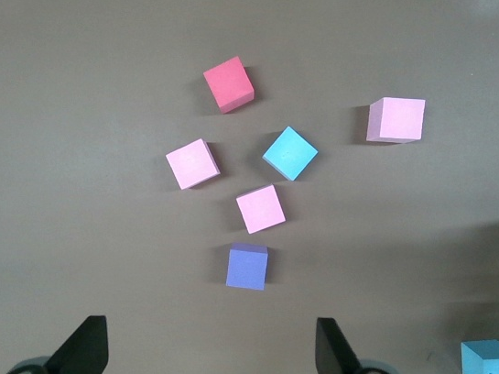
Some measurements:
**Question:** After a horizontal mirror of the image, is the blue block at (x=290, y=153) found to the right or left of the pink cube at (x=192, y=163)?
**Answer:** left

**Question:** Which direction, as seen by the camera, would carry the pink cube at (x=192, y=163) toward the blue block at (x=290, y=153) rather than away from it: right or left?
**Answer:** right

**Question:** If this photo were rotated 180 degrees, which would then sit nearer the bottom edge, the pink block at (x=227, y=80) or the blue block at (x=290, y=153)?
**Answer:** the pink block

